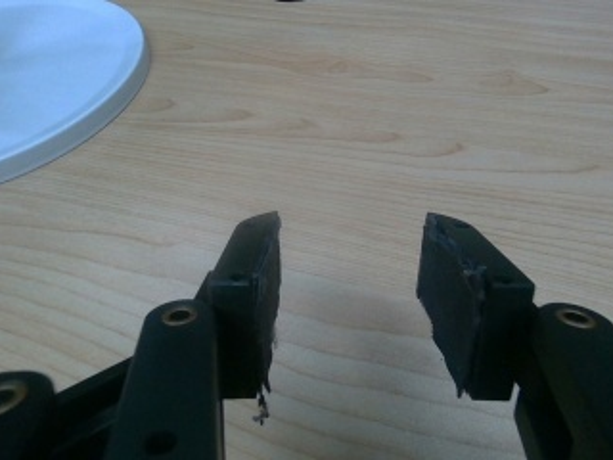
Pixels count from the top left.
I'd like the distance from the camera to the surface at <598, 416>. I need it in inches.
1.9

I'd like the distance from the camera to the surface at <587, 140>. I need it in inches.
8.4

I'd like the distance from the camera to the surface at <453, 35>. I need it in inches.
11.1

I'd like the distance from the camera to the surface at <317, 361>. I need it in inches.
5.9

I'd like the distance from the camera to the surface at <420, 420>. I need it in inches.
5.4

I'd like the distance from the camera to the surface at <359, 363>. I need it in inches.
5.9

